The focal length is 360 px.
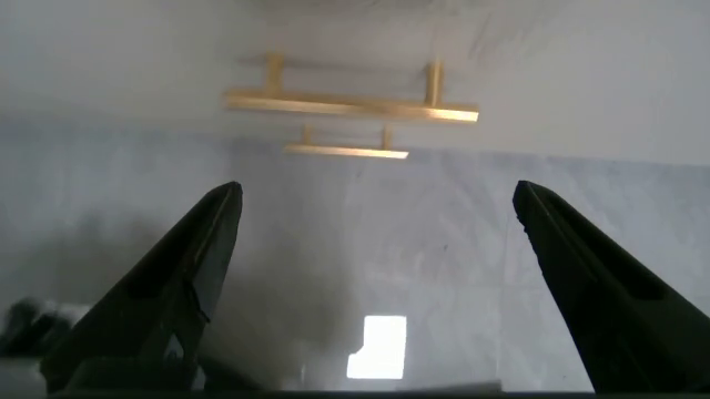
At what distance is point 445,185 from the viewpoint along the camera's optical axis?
1.979ft

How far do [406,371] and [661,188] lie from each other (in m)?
0.538

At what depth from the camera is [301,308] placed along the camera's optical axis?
62.2 cm

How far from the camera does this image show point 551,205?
0.381ft

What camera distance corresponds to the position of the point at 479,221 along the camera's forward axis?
0.609m

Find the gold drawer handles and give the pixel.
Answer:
(353, 106)

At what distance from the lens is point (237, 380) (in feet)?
2.063

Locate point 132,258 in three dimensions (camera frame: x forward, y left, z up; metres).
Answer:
(0.606, 0.372, -0.102)

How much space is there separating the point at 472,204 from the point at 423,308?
19.7 centimetres

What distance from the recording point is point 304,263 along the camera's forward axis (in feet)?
2.009

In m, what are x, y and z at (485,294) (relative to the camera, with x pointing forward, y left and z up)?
(0.622, -0.226, -0.165)

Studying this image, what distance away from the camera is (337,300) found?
621 mm

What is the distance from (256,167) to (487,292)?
44.4 centimetres

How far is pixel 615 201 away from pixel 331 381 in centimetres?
58.0

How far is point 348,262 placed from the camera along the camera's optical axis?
61.2cm
